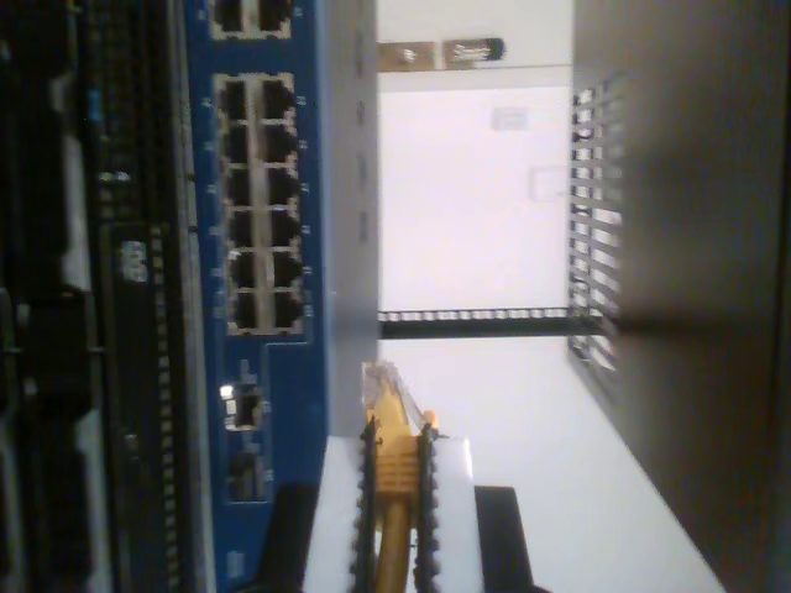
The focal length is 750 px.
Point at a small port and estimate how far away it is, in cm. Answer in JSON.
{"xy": [278, 99], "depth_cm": 24.6}
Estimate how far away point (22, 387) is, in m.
0.247
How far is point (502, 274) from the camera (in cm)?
284.0
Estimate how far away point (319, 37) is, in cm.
24.4
